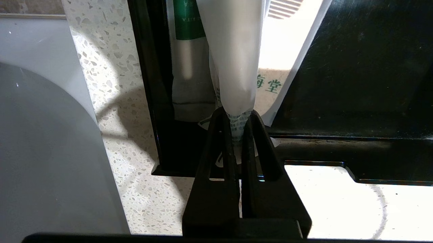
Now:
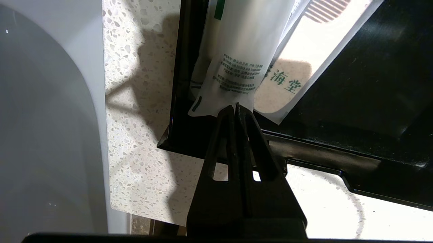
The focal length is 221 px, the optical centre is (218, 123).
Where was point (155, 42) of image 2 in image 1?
[133, 72]
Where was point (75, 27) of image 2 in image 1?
[71, 69]
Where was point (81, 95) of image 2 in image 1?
[94, 129]
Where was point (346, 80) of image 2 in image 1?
[327, 68]
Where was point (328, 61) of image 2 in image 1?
[302, 54]
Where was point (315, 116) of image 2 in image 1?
[306, 110]
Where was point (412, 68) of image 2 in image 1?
[393, 41]
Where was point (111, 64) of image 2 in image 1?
[98, 101]
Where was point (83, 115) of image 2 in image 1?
[99, 147]
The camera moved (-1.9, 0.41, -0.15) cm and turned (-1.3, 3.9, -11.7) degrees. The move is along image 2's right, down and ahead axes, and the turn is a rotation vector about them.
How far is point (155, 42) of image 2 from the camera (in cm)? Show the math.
Match in image 1: (133, 72)
Lens distortion: small
Without the rotation = (133, 72) rotated by (1.3, -3.9, 11.7) degrees = (128, 47)
Shift in x = 128 - 155 = -27 px
Pixels from centre = 128 - 218 = -90 px
Depth = (focal length · move right - pixels from centre · move ahead) / shift = (221 · (-1.9) - (-90) · (-0.15)) / (-27) = (-419.9 - 13.5) / (-27) = -433.4 / (-27) = 16.1 cm
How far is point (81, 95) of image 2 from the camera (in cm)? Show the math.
Match in image 1: (94, 129)
Lens distortion: small
Without the rotation = (94, 129) rotated by (1.3, -3.9, 11.7) degrees = (75, 96)
Shift in x = 75 - 81 = -6 px, too small to triangulate
Depth by eye ≈ 85.7 cm
